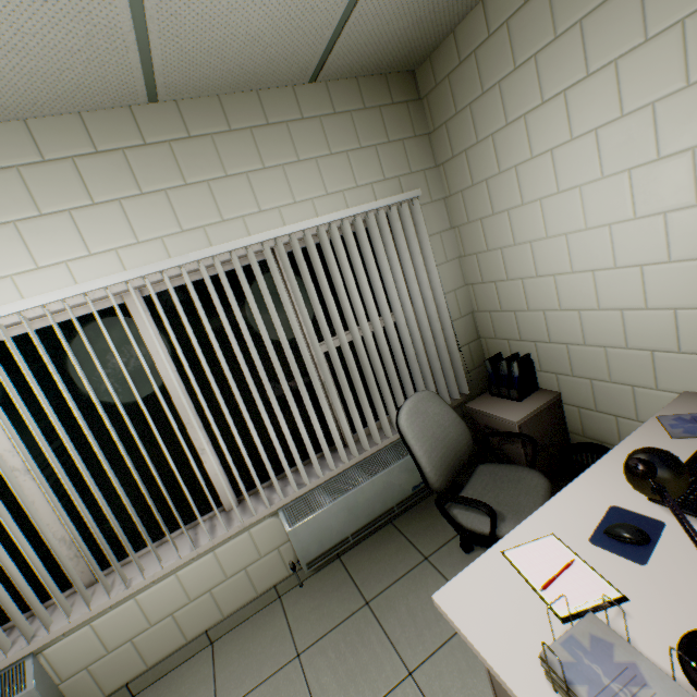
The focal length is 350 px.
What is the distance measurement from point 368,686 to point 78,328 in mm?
2439

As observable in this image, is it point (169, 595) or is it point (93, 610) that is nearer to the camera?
point (93, 610)

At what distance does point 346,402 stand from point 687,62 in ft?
7.96

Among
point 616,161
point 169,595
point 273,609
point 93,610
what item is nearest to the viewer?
point 616,161

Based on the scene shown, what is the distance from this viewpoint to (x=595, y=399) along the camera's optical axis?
241 cm

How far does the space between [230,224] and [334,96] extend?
119cm

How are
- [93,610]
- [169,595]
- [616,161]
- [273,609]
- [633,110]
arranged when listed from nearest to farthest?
[633,110] < [616,161] < [93,610] < [169,595] < [273,609]

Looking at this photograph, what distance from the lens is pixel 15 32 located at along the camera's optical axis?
1297mm

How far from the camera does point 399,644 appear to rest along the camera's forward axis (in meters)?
2.00

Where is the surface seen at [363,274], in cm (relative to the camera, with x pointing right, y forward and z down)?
(10, 248, -52)

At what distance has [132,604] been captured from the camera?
218cm

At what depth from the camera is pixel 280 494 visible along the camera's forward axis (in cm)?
238

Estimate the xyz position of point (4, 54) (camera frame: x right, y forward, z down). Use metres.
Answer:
(-1.35, 1.37, -1.16)

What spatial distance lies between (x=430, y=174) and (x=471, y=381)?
1.80 meters

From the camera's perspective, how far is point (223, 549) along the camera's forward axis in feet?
7.82

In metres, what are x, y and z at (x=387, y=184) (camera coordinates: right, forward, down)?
(0.29, 2.65, -1.25)

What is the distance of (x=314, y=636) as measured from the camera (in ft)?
7.23

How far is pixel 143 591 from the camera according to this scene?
7.22 ft

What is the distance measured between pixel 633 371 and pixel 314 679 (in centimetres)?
260

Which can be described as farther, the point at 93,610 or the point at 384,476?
the point at 384,476

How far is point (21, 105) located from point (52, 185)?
35cm

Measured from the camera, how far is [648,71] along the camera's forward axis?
1567mm

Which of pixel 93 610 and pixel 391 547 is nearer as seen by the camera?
pixel 93 610
